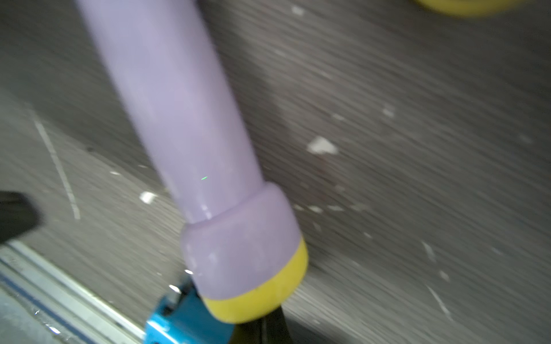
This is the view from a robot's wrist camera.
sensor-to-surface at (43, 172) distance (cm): 13.9
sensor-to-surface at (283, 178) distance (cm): 9.2
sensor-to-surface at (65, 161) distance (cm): 12.9
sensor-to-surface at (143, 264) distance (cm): 13.8
